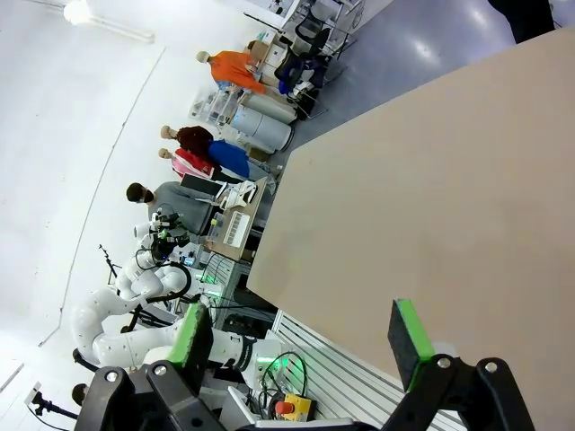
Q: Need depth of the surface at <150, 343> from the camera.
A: Approx. 0.90 meters.
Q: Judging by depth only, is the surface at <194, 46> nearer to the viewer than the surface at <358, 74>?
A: Nope.
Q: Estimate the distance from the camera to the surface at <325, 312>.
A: Approx. 0.71 meters.
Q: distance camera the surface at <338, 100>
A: Approx. 3.40 meters.
